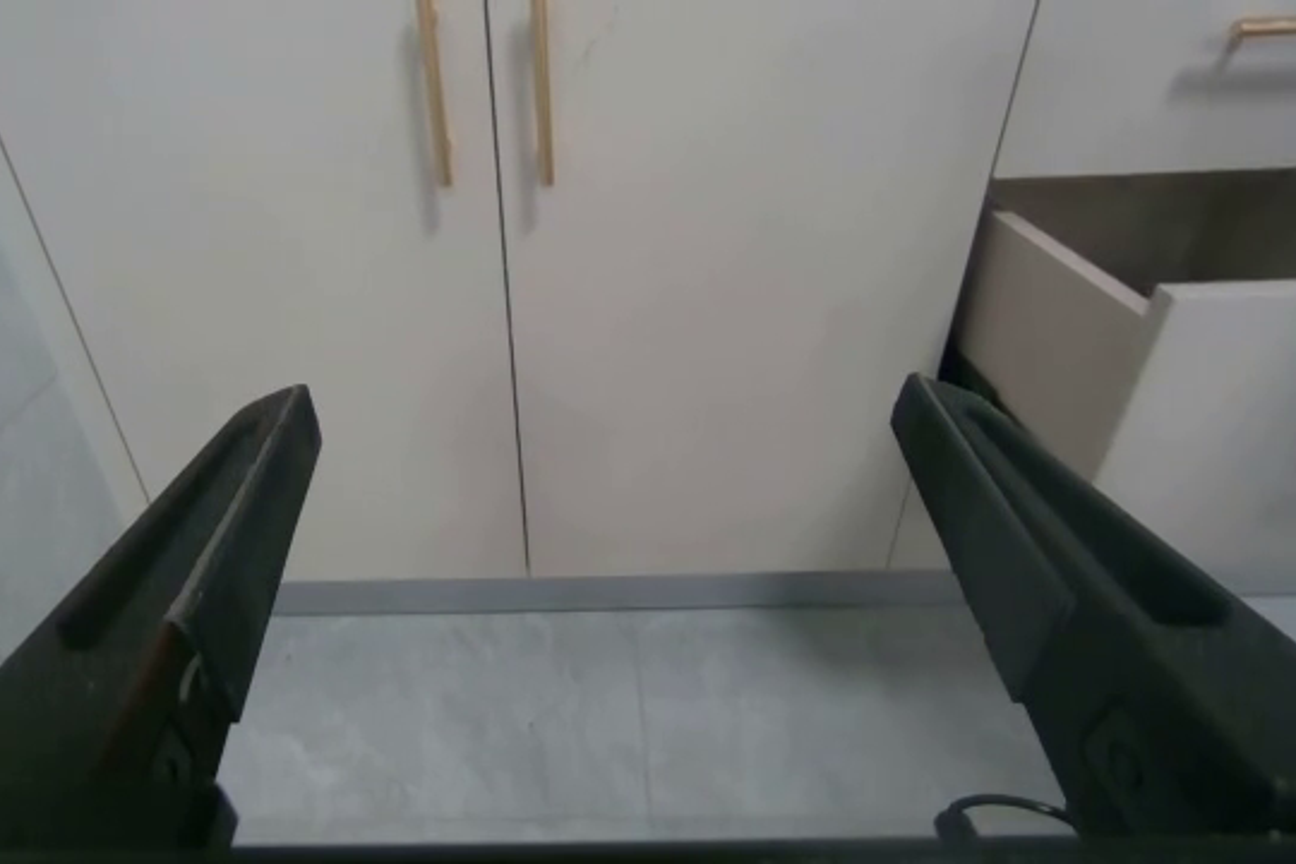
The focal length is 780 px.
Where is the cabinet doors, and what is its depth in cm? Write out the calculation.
Location: (483, 217)
Endpoints: (68, 301), (501, 268)
Apparent span = sqrt((501 - 68)^2 + (301 - 268)^2) = 434 px
Actual span ≈ 38.5 cm
Distance from the camera = focal length * actual span / apparent span = 780 * 38.5 / 434 = 69.2 cm
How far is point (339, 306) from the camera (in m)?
0.695
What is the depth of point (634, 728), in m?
0.867
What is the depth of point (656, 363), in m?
0.735
